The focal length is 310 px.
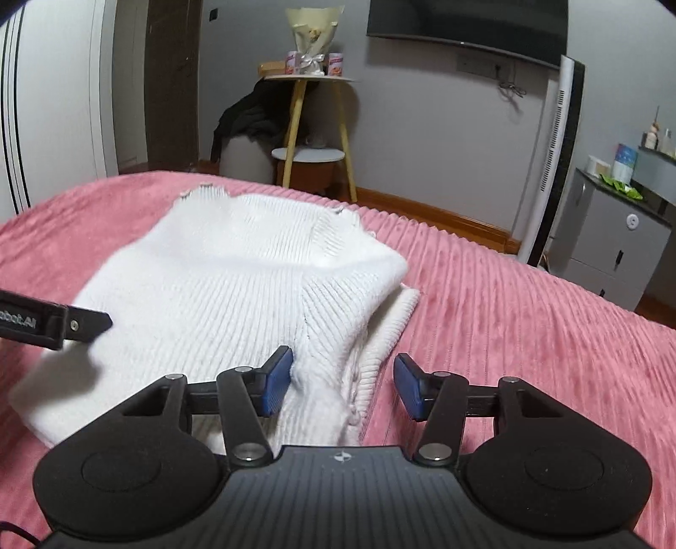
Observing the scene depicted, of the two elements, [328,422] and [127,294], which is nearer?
[328,422]

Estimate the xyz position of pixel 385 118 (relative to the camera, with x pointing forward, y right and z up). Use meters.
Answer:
(1.500, 0.235, 0.901)

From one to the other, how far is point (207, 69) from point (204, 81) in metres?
0.098

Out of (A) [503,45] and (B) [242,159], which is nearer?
(A) [503,45]

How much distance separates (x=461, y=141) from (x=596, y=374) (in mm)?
1513

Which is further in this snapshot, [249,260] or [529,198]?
[529,198]

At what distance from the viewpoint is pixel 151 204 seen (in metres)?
0.349

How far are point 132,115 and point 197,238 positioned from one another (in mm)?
3103

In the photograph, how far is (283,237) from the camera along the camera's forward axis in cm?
24.1

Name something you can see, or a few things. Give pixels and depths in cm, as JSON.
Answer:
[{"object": "garment", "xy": [219, 287], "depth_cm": 17.9}]

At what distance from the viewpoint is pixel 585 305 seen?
0.786 ft

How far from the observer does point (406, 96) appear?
1.387 metres

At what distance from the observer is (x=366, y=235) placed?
0.235 m

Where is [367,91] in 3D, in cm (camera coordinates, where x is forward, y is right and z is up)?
(146.0, 14.0, 106.3)

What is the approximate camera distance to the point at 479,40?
981 mm

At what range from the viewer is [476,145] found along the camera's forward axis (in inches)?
53.24

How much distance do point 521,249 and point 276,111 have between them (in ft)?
4.699

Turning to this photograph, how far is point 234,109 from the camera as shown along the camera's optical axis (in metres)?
1.501
